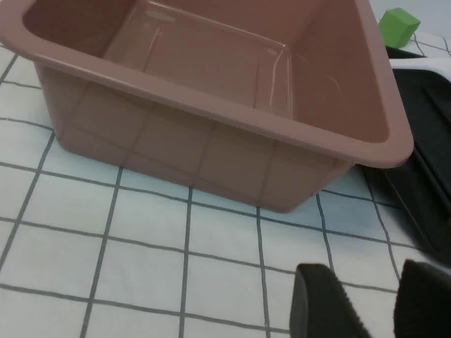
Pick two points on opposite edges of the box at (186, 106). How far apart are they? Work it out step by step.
Actual size ~ 21.2 cm
Endpoints: (47, 106), (402, 106)
Size in pixels = 402 - 47 = 355 px
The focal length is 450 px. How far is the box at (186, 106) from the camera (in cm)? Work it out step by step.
Distance = focal length * actual size / size in pixels = 450 * 21.2 / 355 = 26.9 cm
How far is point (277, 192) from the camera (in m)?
0.287
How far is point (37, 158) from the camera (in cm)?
28.8
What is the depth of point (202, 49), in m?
0.440
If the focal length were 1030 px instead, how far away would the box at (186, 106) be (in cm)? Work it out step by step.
Distance = focal length * actual size / size in pixels = 1030 * 21.2 / 355 = 61.5 cm
